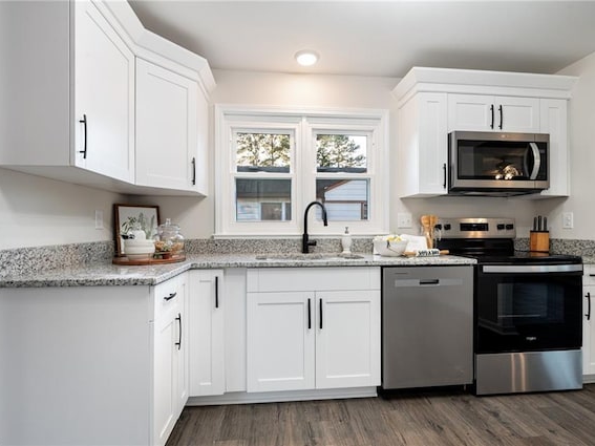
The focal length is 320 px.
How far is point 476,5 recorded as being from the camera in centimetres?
182

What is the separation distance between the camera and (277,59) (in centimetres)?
237

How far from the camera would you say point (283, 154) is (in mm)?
2654

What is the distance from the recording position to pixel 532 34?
6.89 ft

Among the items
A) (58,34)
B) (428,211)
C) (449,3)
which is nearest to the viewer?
(58,34)

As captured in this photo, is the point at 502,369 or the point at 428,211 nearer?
the point at 502,369

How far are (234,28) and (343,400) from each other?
8.16 feet

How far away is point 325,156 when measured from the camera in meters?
2.68

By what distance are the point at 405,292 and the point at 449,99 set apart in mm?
1485

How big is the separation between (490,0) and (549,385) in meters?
2.44

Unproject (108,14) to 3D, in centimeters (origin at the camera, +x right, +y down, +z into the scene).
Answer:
(-90, -99, 151)

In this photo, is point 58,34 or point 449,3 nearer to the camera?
point 58,34

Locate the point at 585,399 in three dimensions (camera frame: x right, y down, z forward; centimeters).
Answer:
(186, 114, 206)

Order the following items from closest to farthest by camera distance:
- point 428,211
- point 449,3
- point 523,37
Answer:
point 449,3, point 523,37, point 428,211

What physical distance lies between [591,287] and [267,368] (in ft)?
7.46

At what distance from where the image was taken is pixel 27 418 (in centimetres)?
131

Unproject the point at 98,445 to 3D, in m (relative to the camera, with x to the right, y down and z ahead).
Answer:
(-0.84, 0.94, 1.34)

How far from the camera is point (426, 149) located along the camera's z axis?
2.38 meters

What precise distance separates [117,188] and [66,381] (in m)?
1.17

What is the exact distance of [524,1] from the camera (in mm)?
1795

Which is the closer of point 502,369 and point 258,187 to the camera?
point 502,369

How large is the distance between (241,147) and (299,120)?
525 mm

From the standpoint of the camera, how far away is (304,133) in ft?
8.51
